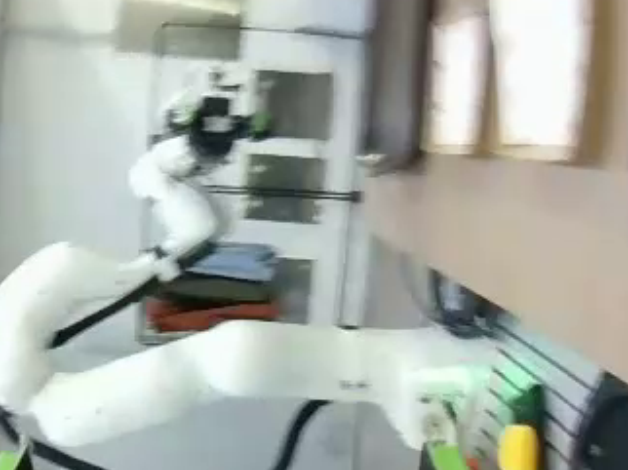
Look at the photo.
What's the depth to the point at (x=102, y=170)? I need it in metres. 4.29 meters.
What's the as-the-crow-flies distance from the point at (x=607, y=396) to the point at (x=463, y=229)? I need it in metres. 0.22 meters.
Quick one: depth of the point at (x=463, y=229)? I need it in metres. 0.71 meters.
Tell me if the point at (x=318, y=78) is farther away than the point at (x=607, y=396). Yep.
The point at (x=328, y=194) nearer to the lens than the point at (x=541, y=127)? Nope.
